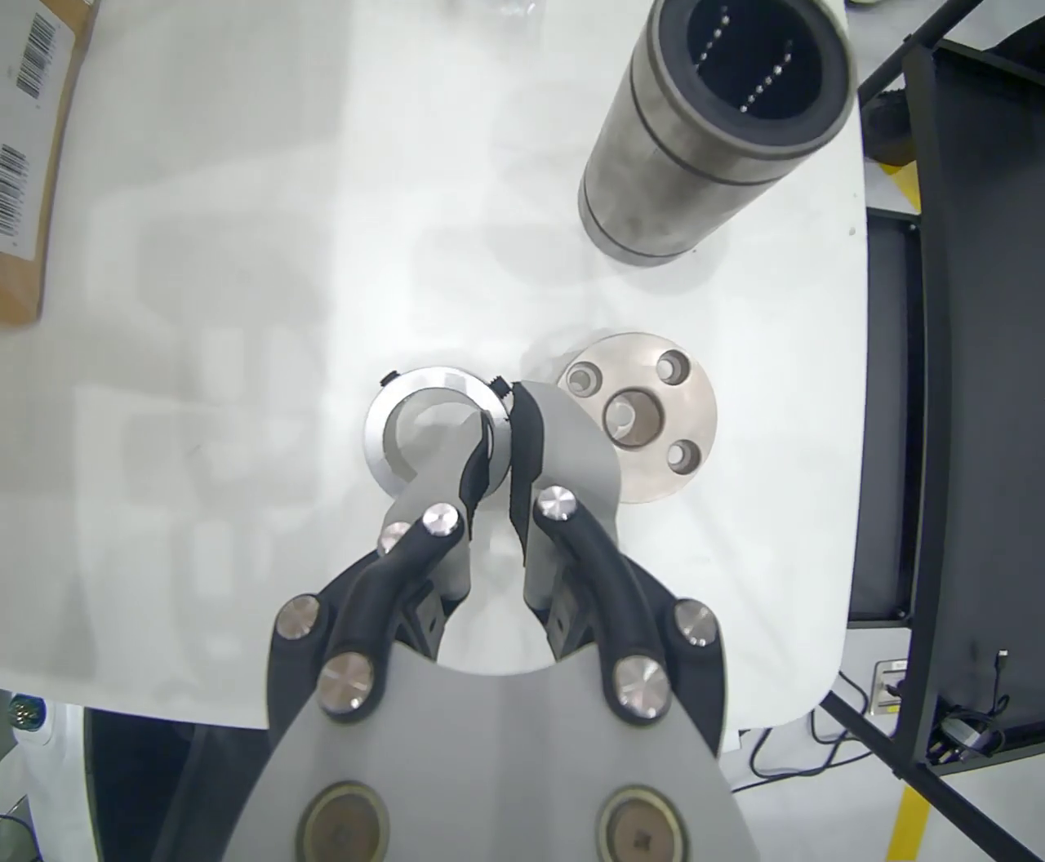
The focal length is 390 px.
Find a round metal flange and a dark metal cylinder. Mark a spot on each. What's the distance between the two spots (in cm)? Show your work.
Round metal flange: at (643, 390), depth ≈ 13.0 cm
Dark metal cylinder: at (731, 91), depth ≈ 10.6 cm
Gap in the image plane ≈ 8.9 cm
Depth gap = 13.0 - 10.6 = 2.4 cm
Total distance = √(gap in the image plane² + depth gap²) = √(8.9² + 2.4²) = 9.2 cm
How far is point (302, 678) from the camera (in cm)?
6.3
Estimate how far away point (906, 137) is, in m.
0.706
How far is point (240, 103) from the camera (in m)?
0.143
